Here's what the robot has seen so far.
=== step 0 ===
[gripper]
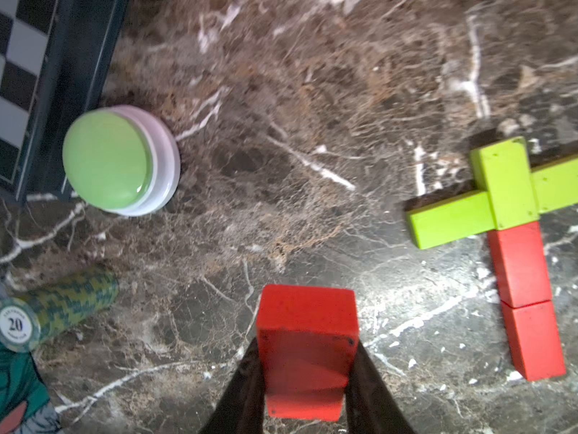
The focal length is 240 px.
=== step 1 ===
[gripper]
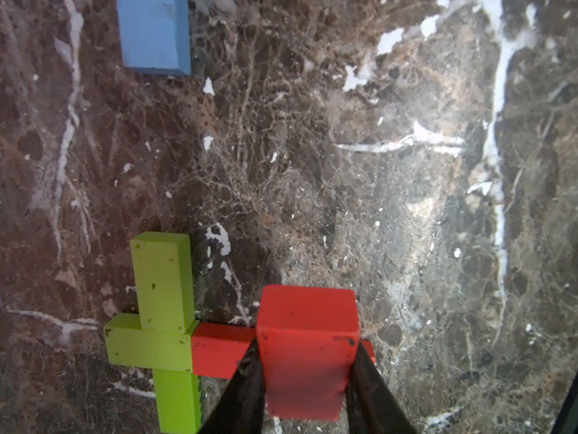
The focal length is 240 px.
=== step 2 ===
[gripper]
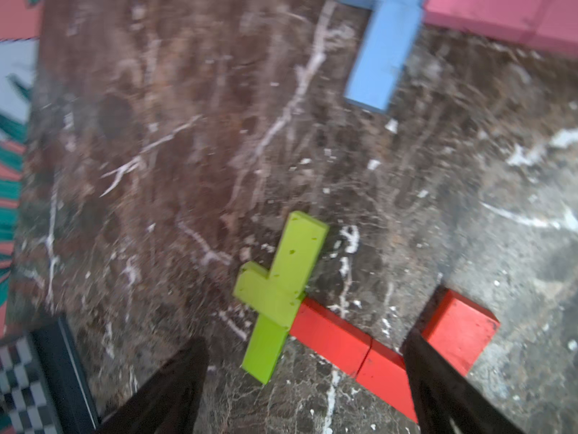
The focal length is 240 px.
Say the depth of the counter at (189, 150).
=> Its depth is about 10 in.
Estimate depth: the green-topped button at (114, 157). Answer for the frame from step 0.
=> Looks like 8 in.
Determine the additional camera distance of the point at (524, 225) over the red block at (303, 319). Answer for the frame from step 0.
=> Estimated 4 in.
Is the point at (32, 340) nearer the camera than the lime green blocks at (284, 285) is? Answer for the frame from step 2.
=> no
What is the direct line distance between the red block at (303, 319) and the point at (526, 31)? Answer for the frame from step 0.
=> Approximately 10 in.
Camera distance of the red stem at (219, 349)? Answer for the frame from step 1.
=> Estimated at 7 in.
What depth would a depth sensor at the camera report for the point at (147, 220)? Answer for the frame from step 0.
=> About 9 in.
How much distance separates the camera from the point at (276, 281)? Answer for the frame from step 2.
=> 8 in.
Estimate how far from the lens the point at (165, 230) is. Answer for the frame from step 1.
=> 7 in, roughly.
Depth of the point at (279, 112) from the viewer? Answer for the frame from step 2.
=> Around 8 in.
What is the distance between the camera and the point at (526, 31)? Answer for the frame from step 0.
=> Close to 6 in.
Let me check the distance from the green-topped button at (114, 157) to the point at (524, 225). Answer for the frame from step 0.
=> The distance is about 12 in.
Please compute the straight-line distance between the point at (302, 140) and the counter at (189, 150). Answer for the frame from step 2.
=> ~5 in
